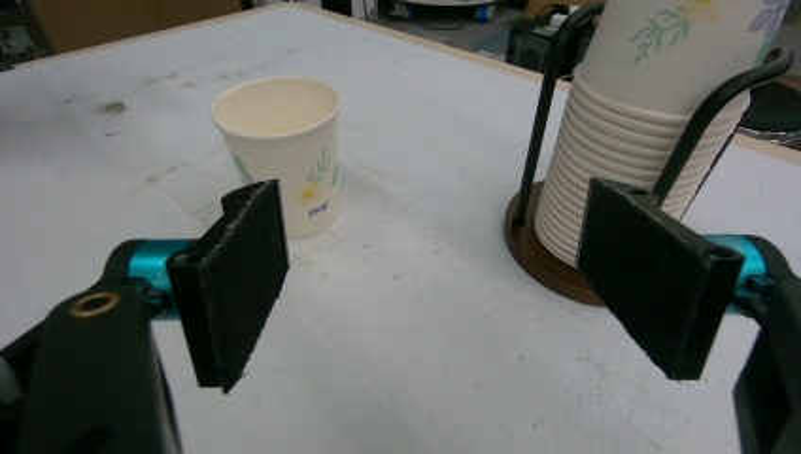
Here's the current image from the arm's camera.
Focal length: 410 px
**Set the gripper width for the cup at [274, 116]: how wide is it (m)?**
0.060

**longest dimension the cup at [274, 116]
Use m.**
0.098

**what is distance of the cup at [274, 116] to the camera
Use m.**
0.260

